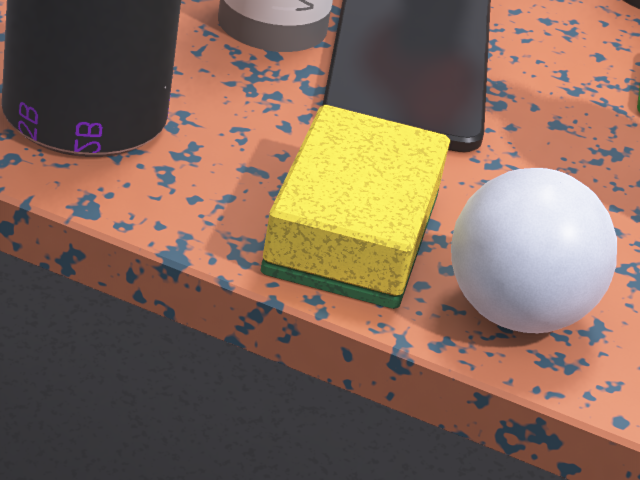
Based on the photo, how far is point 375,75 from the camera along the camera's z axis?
0.866 meters

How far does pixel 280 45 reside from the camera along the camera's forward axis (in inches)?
34.85

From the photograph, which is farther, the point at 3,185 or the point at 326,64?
the point at 326,64

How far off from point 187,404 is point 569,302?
1.318 metres

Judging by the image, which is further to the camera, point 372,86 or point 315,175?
point 372,86

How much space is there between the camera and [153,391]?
199.7 centimetres

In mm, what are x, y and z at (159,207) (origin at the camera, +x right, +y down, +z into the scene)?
(-68, -14, 768)

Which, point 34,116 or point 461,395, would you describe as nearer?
point 461,395

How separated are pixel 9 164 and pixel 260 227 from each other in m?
0.112

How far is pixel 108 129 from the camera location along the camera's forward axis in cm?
77.9

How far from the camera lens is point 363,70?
86.8 cm

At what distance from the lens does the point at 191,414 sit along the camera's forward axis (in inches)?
77.77

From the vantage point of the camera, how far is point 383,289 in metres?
0.729

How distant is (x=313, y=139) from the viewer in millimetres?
769

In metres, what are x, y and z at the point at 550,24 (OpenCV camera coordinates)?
(0.121, -0.113, 0.951)

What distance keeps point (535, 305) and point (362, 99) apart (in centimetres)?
18.4

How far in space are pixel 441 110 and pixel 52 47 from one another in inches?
7.61
